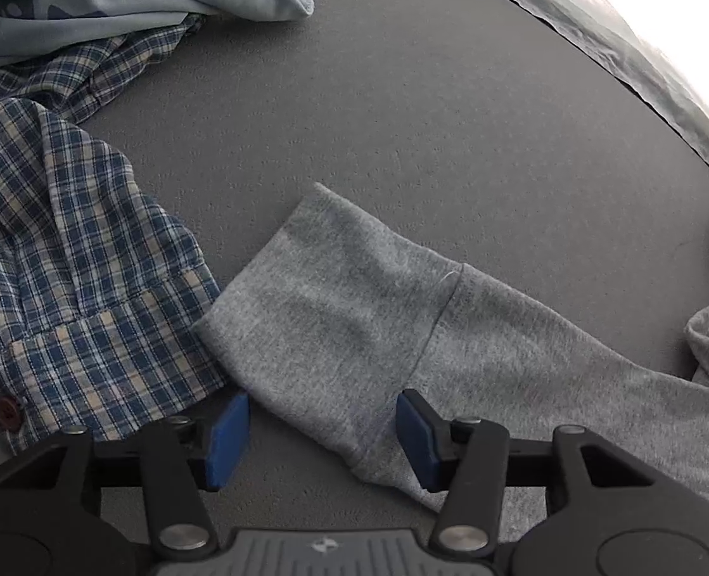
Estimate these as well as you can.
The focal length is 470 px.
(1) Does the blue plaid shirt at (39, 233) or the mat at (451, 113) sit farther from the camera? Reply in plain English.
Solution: The mat, by depth.
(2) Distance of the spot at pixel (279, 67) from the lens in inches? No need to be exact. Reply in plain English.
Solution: The camera is 10 inches from the spot at pixel (279, 67).
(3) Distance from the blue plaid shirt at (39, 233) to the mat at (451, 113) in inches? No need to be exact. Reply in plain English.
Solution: approx 9 inches
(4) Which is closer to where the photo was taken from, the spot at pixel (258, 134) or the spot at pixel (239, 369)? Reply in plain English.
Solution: The nearer one is the spot at pixel (239, 369).
